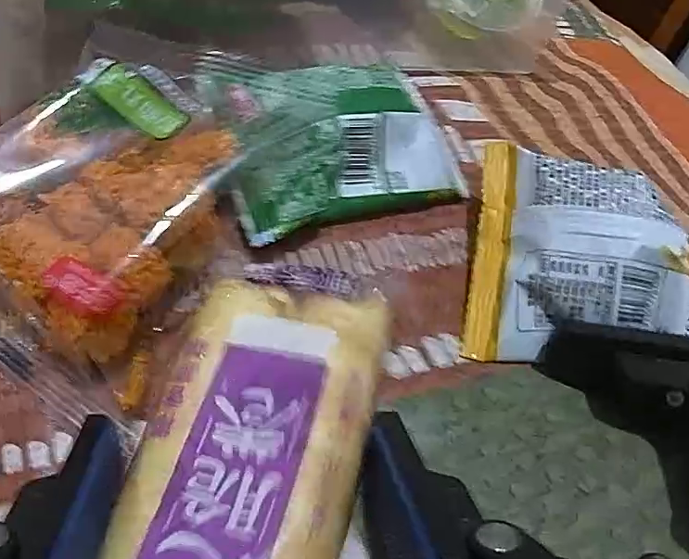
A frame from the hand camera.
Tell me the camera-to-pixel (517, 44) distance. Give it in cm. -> 25.0
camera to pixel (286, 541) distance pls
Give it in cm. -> 8.8
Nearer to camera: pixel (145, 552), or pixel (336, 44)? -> pixel (145, 552)
